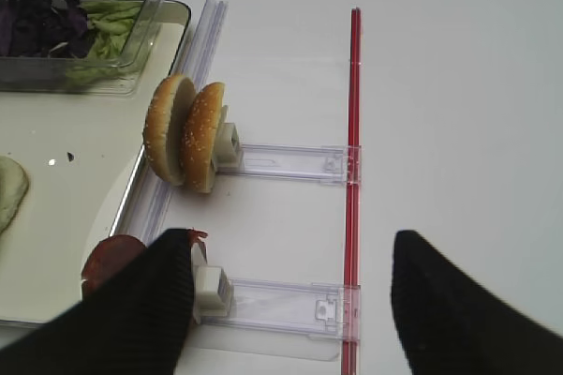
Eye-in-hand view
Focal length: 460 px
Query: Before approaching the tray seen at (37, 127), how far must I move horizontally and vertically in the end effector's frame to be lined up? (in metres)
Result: left: 0.246 and down: 0.083
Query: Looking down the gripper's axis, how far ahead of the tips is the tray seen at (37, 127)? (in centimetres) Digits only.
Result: 32.4
